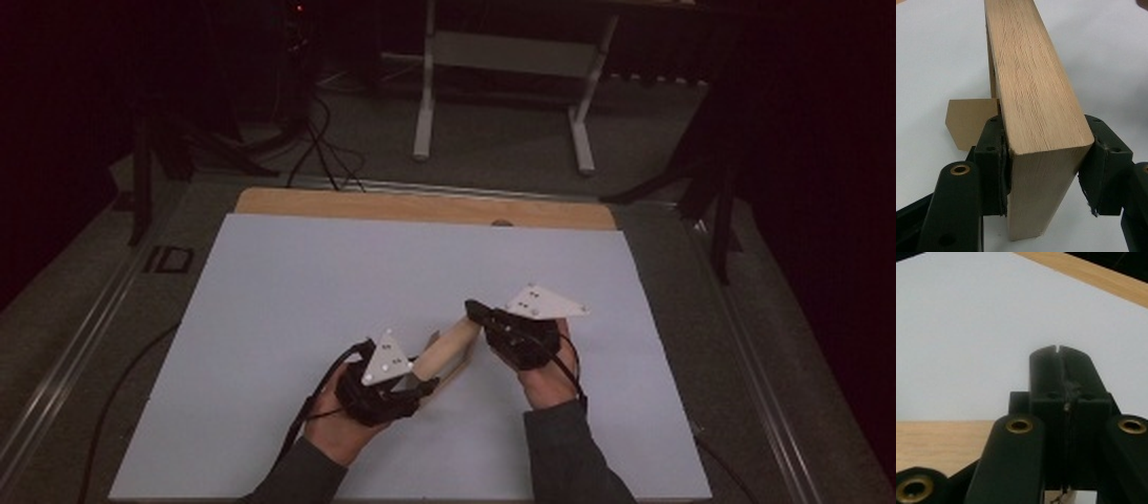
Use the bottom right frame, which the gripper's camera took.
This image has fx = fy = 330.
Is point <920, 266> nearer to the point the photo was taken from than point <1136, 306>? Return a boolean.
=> false
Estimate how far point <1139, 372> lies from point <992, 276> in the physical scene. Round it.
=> Roughly 26 cm.
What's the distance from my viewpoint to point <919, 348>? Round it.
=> It's roughly 35 cm from the lens.
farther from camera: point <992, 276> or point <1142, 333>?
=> Point <992, 276>, I'd say.
